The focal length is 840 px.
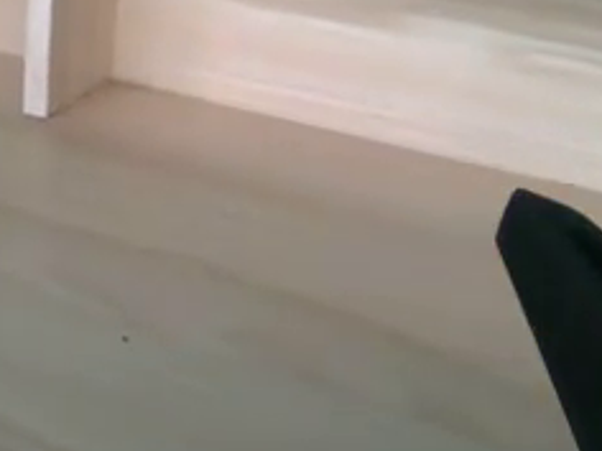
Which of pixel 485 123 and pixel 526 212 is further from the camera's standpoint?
pixel 485 123

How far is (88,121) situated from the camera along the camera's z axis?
0.545m

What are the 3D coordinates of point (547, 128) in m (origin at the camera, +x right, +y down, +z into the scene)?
(0.143, -0.057, 0.550)

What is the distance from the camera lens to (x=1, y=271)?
14.75 inches

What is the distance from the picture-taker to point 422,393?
13.91 inches

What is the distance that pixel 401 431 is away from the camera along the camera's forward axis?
1.082 ft

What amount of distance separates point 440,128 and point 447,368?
23.0 cm

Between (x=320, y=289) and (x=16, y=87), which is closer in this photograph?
(x=320, y=289)

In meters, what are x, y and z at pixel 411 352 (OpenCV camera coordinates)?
(0.045, 0.055, 0.377)

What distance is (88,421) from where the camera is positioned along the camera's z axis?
30.0cm

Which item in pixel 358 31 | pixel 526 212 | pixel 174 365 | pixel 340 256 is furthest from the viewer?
pixel 358 31

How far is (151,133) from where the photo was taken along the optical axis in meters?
0.542

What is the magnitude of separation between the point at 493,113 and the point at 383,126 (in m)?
0.067

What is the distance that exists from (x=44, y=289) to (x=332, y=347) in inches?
5.13

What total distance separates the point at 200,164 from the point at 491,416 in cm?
23.7

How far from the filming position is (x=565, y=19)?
0.525m

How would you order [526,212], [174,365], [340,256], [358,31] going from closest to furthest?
[526,212] → [174,365] → [340,256] → [358,31]

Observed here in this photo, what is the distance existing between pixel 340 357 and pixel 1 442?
5.80 inches

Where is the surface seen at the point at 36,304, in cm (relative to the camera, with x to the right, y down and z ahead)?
(-11.6, 3.5, 35.7)

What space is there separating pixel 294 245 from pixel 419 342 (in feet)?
0.292

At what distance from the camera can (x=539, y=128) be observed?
1.805 ft

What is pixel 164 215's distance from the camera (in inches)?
17.65
